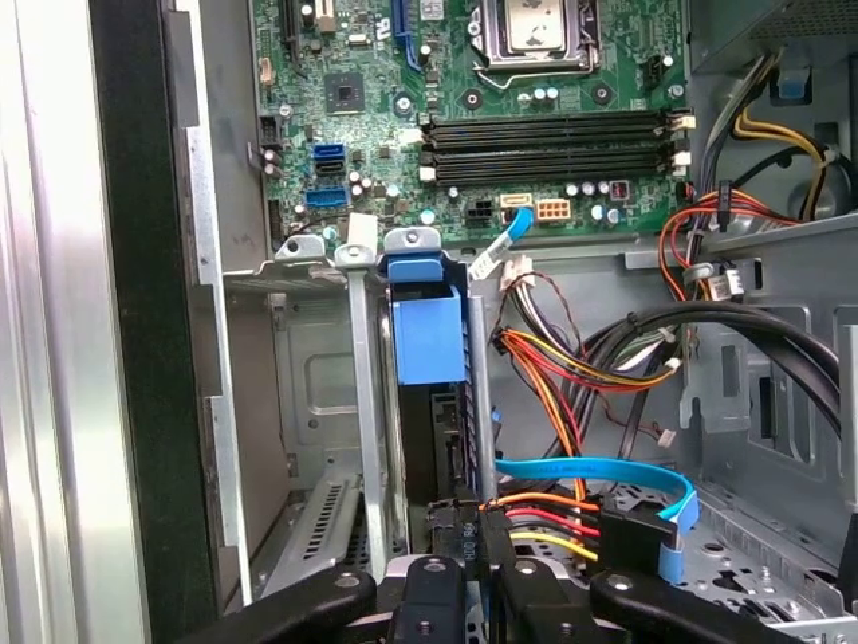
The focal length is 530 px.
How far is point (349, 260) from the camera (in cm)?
16.3
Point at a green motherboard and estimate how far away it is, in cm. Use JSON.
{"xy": [362, 77], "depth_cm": 30.0}
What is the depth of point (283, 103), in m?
0.299
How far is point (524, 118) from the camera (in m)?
0.301
